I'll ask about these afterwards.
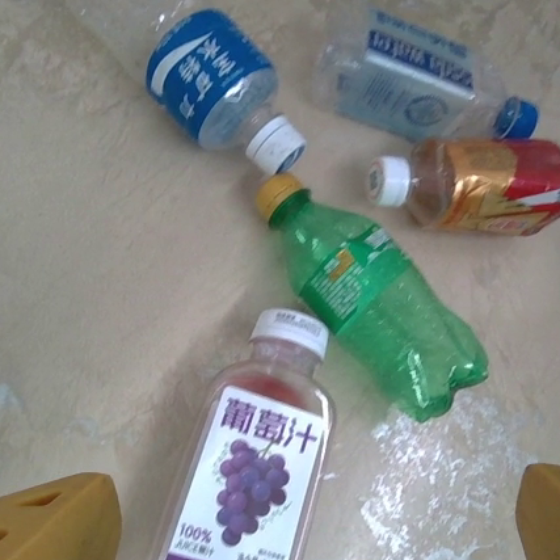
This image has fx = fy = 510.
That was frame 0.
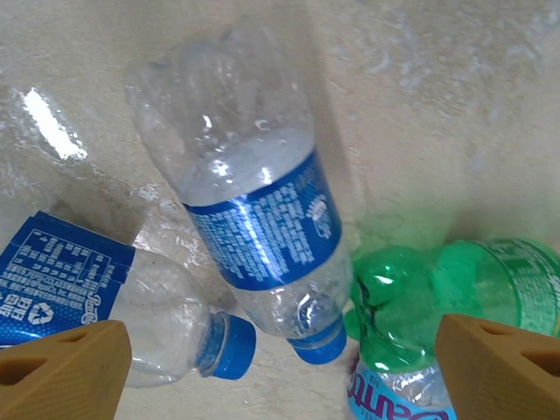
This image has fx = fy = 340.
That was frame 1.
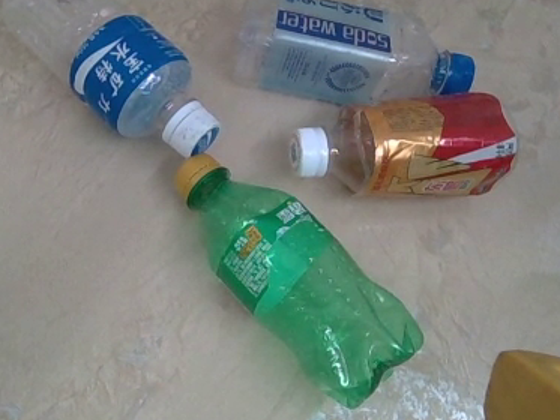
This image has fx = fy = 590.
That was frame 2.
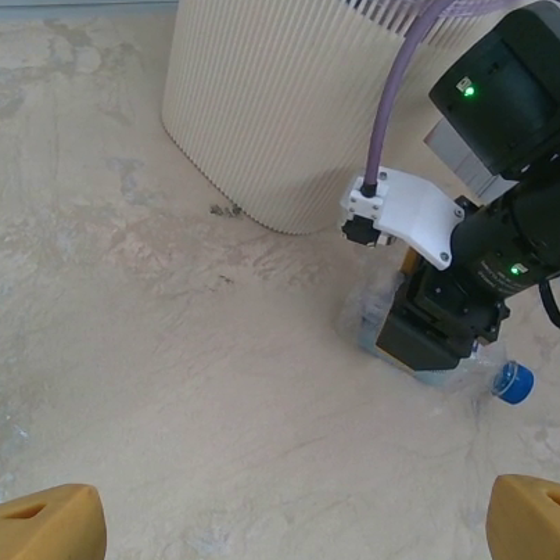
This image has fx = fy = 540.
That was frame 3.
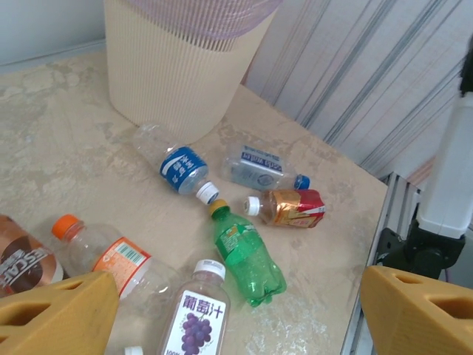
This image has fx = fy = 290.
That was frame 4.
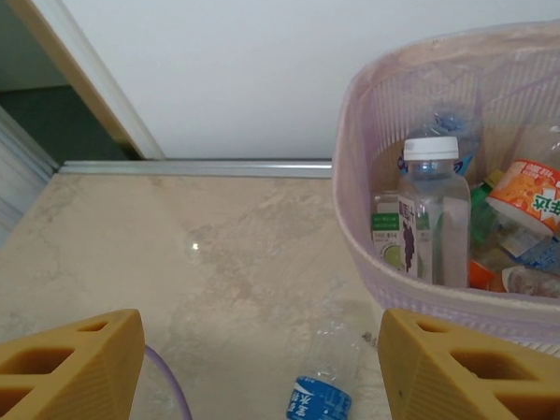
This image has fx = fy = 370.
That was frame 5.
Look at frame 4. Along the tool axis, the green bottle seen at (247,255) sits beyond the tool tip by 225 millimeters.
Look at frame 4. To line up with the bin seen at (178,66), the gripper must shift left.
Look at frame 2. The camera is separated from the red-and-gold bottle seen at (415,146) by 341 millimeters.
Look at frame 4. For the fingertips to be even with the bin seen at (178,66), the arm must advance 369 millimeters.
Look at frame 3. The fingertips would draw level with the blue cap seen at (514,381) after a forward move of 293 millimeters.
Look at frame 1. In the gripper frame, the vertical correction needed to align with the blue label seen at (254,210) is 22 millimeters up.
